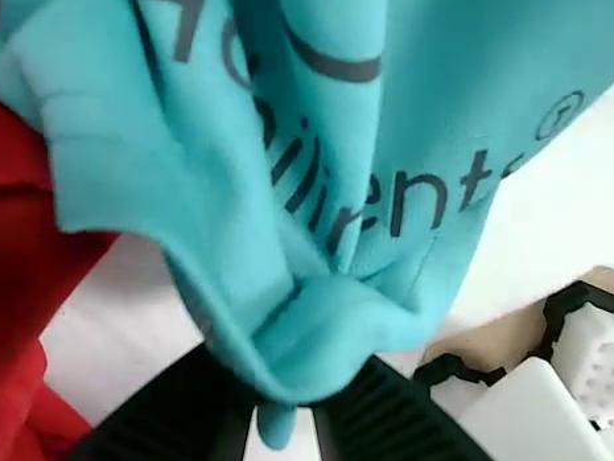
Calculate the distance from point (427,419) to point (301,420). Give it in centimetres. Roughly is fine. 13 cm
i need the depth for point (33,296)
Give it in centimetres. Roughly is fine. 14 cm
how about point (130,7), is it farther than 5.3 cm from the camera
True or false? true
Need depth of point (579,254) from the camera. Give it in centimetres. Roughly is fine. 20 cm
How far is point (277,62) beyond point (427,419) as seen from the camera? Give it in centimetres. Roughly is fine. 3 cm
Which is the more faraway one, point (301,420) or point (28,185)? point (301,420)
